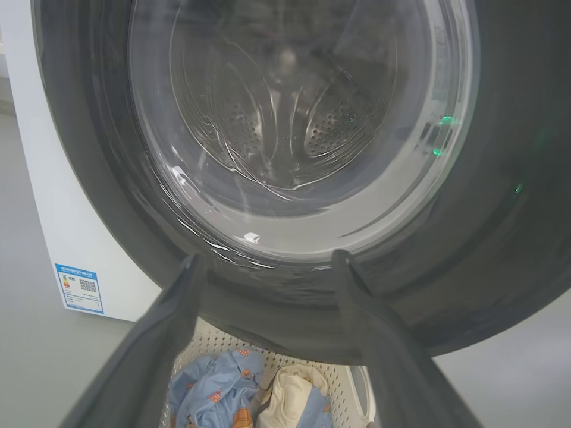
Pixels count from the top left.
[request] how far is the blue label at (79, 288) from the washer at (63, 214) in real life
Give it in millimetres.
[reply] 148
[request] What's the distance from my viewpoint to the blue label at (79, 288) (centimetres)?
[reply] 46.8
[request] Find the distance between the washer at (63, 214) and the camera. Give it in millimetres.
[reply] 393
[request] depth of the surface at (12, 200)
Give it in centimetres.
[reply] 72.5
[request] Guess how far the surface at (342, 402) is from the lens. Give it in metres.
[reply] 0.424
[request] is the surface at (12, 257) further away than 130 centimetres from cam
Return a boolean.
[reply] False
